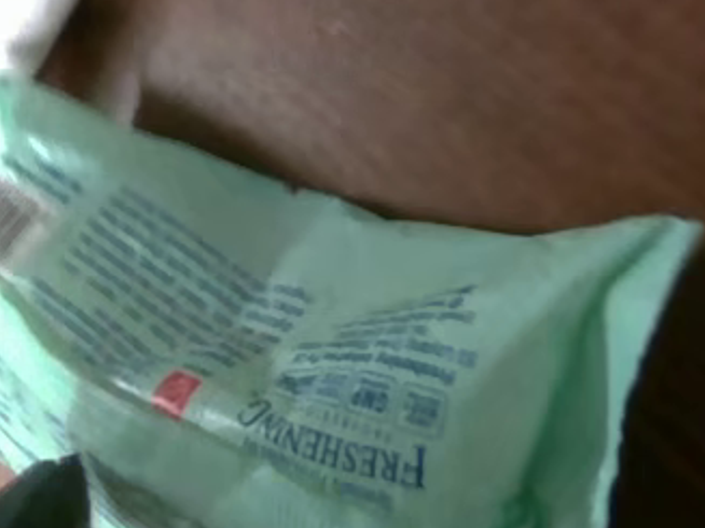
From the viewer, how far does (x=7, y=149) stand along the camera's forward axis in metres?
0.122

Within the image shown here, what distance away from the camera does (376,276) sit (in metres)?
0.102

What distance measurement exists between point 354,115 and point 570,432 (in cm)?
5.4

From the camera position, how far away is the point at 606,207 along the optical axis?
8.9 cm

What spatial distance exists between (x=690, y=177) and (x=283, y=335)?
0.057m

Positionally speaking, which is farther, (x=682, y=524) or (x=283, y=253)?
(x=283, y=253)

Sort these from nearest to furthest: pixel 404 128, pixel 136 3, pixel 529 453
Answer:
pixel 529 453, pixel 404 128, pixel 136 3

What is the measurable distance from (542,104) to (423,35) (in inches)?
0.77

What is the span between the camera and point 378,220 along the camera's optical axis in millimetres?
105

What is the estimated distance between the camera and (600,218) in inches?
3.53

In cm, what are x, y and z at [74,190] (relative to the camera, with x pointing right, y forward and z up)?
(-4.9, 11.9, 1.3)

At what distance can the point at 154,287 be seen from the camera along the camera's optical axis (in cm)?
11.3

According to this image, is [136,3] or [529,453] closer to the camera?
[529,453]

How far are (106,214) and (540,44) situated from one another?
7.3 centimetres

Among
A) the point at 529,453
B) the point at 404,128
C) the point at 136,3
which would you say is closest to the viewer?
the point at 529,453

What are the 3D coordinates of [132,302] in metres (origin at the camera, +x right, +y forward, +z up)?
(-0.037, 0.113, -0.006)

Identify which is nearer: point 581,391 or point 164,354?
point 581,391

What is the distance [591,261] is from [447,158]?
0.081 feet

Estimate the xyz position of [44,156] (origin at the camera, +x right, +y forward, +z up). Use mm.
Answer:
(-56, 120, 19)

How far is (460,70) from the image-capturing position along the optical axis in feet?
0.318

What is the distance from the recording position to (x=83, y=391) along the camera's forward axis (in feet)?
0.367

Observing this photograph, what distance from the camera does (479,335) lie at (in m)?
0.088

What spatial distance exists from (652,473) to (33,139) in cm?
10.9
